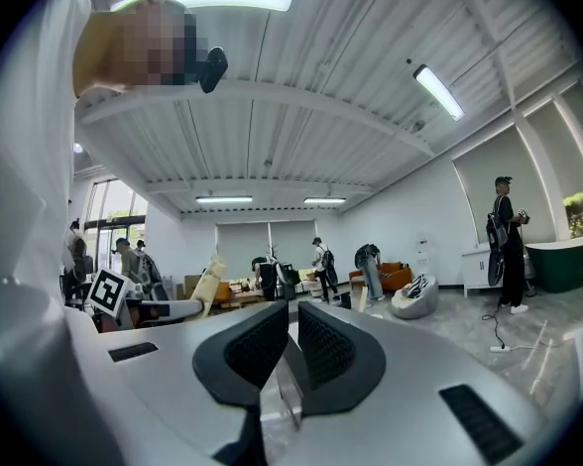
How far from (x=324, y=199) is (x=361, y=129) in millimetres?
1892

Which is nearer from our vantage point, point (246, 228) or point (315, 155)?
point (315, 155)

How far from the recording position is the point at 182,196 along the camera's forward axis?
10.401 ft

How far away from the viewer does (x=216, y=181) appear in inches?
105.98

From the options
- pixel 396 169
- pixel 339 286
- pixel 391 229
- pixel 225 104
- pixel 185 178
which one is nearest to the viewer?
pixel 225 104

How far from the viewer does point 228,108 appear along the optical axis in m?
1.34

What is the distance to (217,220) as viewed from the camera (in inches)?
171.26

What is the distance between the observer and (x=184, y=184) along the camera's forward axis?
8.147 ft

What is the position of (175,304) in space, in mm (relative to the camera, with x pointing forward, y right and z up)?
(191, -181, -115)

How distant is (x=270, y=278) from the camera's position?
3.18 meters

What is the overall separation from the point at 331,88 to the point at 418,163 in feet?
8.72

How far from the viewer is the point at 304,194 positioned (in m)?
4.05

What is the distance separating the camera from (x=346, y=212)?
5190 millimetres

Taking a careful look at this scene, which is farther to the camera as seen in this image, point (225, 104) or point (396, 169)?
point (396, 169)

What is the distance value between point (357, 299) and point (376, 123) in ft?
11.52

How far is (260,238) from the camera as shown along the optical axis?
4700mm

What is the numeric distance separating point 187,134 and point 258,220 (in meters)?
3.29

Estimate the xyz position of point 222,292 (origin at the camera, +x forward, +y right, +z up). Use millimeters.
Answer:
(3361, -1674, -1470)

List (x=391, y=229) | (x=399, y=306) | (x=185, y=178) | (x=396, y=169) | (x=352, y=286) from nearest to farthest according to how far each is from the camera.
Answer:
(x=399, y=306) → (x=185, y=178) → (x=396, y=169) → (x=391, y=229) → (x=352, y=286)

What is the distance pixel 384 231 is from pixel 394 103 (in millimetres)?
3209

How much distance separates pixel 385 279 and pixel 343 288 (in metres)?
1.70

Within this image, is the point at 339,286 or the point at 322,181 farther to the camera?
the point at 339,286

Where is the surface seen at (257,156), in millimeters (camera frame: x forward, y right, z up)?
(2269, -571, 1266)
